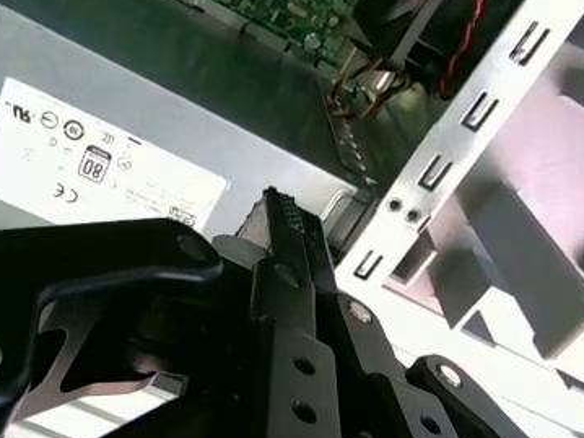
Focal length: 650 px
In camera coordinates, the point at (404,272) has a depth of 37 cm.
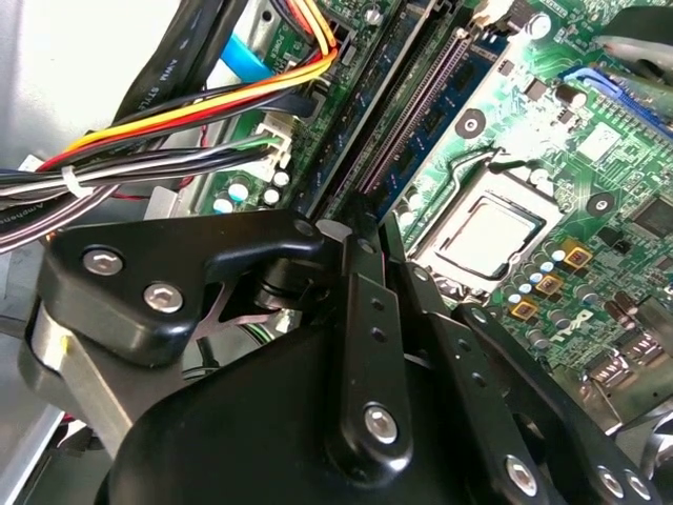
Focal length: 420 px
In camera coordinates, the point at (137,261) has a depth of 8 cm.
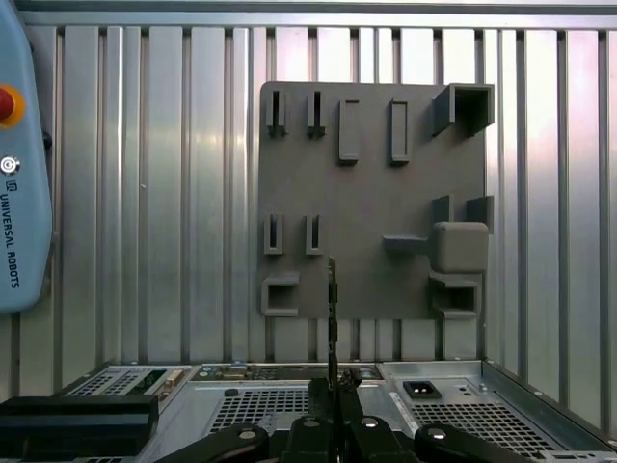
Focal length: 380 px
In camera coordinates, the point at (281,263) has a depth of 35 cm.
